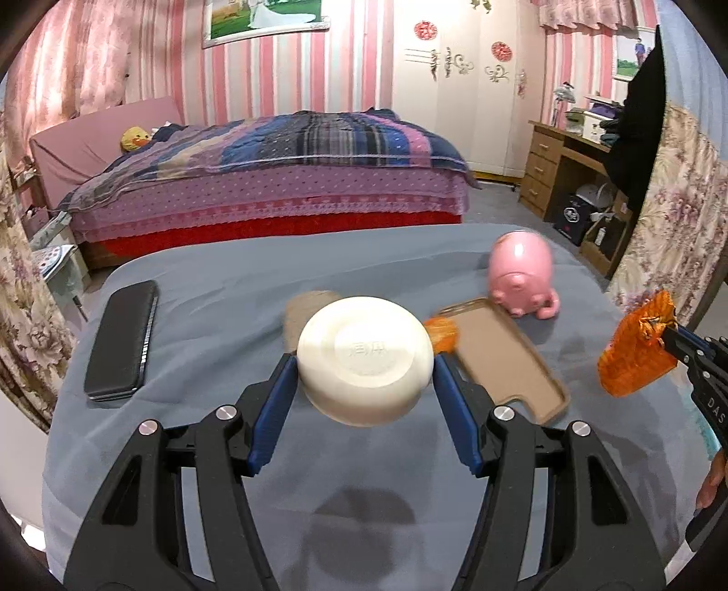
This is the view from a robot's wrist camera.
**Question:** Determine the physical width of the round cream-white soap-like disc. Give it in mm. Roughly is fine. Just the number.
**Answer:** 56

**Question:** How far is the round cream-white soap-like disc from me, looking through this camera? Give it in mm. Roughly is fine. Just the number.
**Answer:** 107

